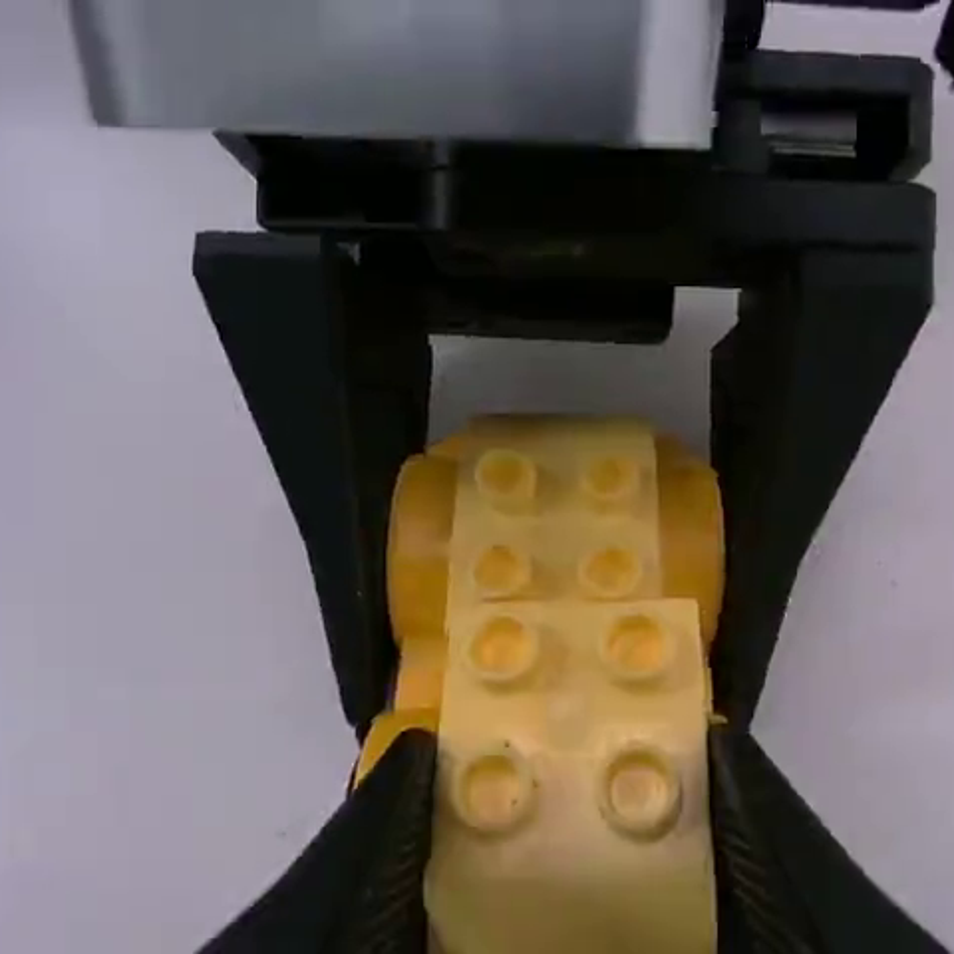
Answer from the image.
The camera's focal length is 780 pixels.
by how far is the pale yellow four-stud block @ column 571, row 897 above or below the gripper axis in the wrist cam image
(Unit: mm)
down 3 mm

